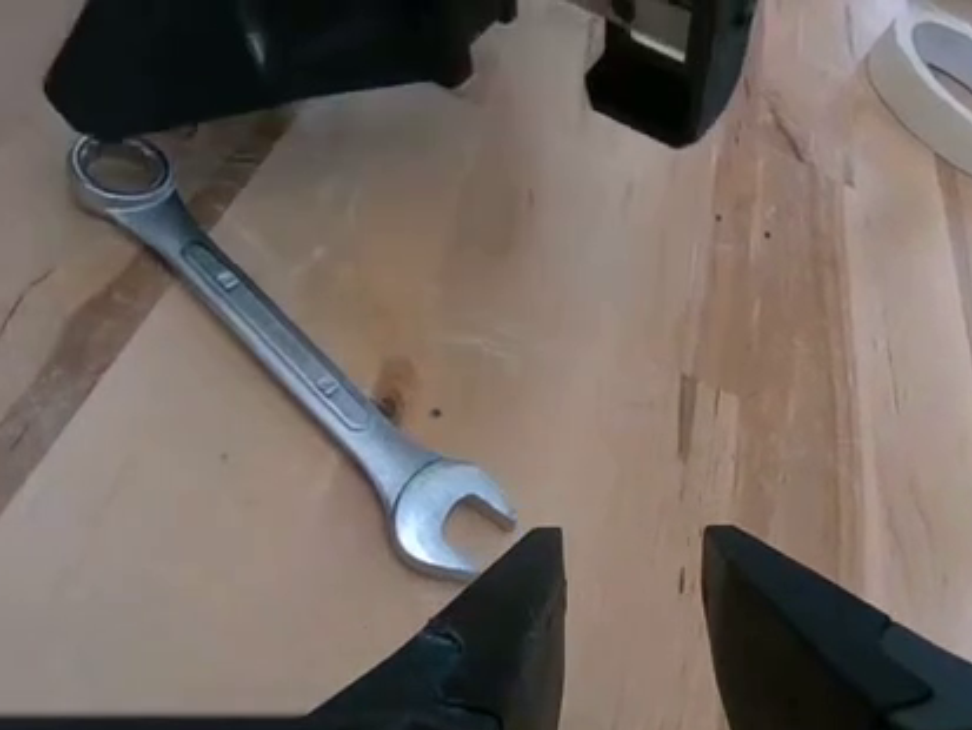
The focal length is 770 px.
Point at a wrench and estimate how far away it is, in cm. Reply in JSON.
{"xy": [283, 368], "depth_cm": 15.5}
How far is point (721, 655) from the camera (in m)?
0.095
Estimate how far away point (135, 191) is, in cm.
16.2
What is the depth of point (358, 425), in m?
0.155
